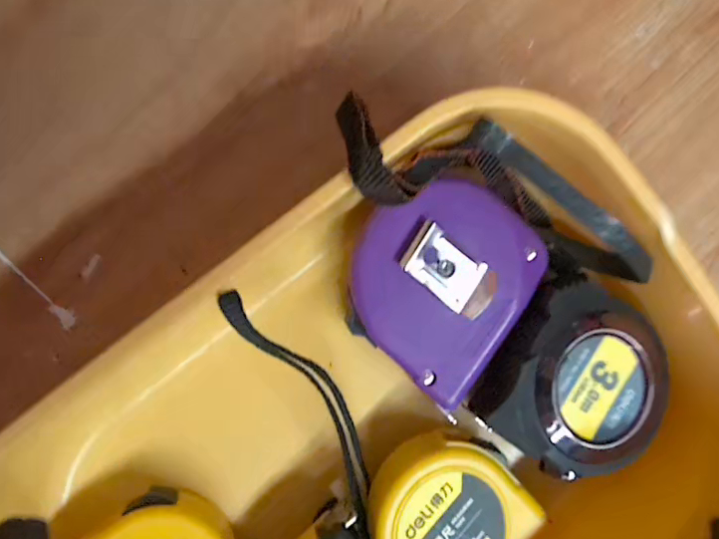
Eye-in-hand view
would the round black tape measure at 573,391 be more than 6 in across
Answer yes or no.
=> No
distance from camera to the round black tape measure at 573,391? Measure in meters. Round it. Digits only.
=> 0.24
